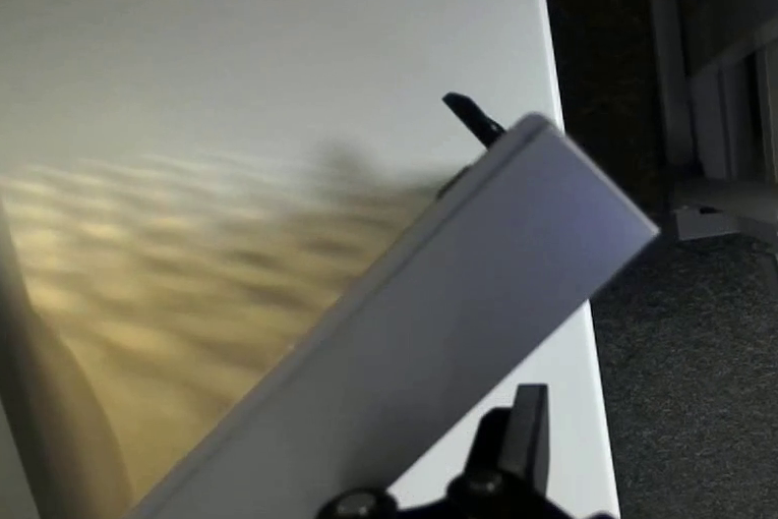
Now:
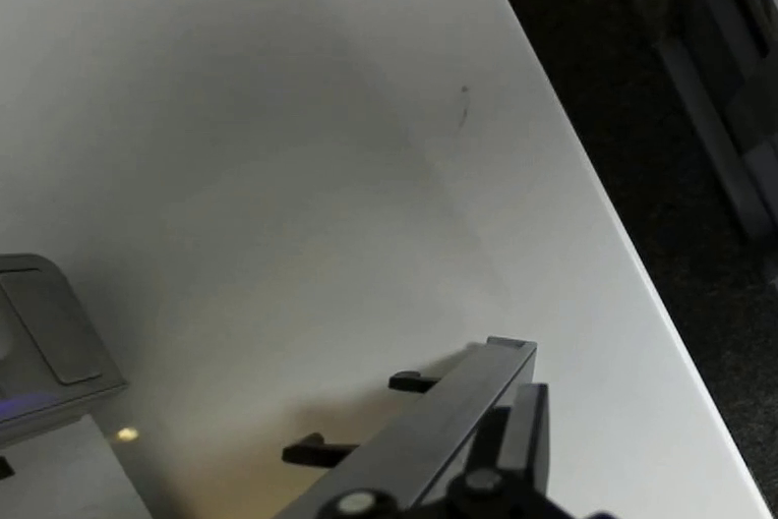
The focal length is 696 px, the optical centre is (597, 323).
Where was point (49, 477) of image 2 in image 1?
out of view
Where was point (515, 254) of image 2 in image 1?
out of view
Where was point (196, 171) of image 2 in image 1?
out of view
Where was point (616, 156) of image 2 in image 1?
[568, 35]
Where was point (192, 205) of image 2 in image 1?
out of view
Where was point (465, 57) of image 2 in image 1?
out of view
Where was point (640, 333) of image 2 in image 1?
[521, 75]
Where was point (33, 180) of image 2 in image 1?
out of view
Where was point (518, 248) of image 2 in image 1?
out of view
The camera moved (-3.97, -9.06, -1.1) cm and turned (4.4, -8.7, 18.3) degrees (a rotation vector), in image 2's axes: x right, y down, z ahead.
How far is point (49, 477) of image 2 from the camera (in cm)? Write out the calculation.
Same point in image 1: out of view, so can't triangulate
Depth by eye ≈ 33.1 cm
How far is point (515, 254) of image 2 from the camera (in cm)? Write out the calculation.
Same point in image 1: out of view, so can't triangulate
Depth by eye ≈ 36.0 cm
